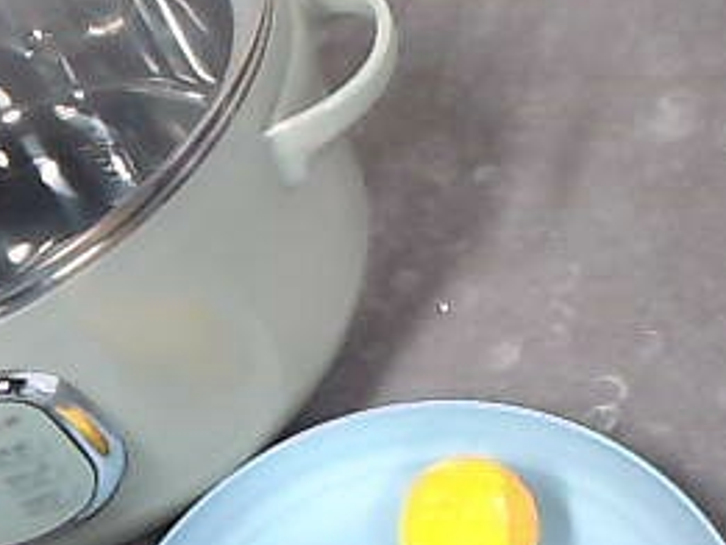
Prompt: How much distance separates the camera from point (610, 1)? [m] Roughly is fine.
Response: 0.57 meters.

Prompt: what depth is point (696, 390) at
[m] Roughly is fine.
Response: 0.42 meters.

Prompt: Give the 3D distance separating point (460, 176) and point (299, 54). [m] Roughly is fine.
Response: 0.14 meters.

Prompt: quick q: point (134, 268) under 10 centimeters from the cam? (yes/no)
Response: No.

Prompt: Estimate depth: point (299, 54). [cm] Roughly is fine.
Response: 40 centimeters.

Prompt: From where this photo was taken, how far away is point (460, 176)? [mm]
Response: 522 millimeters.

